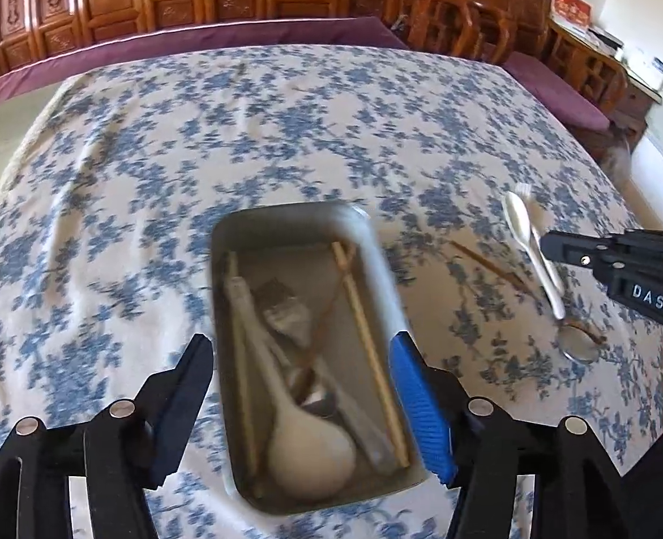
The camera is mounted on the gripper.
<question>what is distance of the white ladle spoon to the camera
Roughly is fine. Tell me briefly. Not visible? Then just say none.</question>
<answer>19 cm or so.</answer>
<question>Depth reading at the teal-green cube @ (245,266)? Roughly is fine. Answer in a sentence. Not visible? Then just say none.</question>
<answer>none</answer>
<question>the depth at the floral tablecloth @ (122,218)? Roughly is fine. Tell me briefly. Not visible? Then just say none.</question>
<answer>Roughly 30 cm.</answer>
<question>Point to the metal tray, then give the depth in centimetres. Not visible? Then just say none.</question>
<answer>(373,256), 26 cm</answer>
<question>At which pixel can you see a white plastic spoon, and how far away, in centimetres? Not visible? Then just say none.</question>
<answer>(519,217), 36 cm</answer>
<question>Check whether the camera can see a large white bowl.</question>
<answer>No.</answer>
